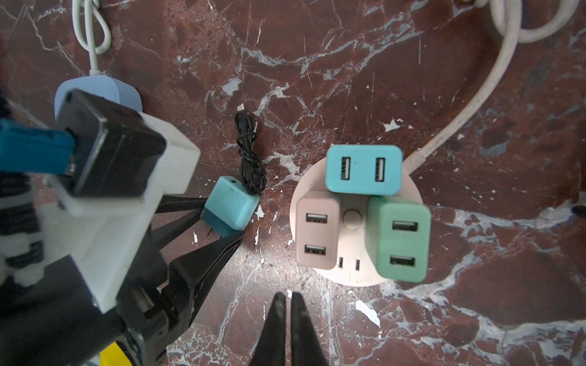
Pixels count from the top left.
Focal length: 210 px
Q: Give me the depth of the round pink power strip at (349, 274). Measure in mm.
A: 164 mm.
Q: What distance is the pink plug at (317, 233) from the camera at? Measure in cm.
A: 12.3 cm.
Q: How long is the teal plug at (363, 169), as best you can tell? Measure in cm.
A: 4.0 cm.
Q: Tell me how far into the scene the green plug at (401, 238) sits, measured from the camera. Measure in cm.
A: 11.3 cm.
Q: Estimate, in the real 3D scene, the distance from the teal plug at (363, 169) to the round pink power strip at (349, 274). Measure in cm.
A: 9.0 cm.
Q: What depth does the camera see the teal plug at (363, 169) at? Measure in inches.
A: 4.5 in.
